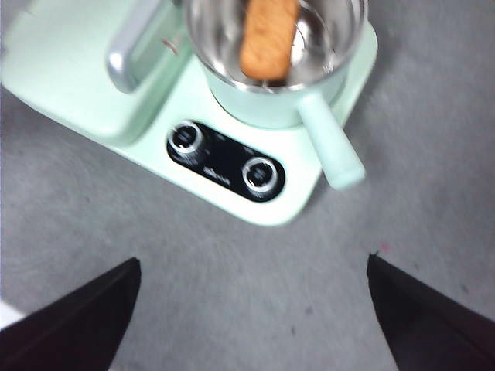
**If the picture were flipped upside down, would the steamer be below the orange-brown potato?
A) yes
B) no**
B

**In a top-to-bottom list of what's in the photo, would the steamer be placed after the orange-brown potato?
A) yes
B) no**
A

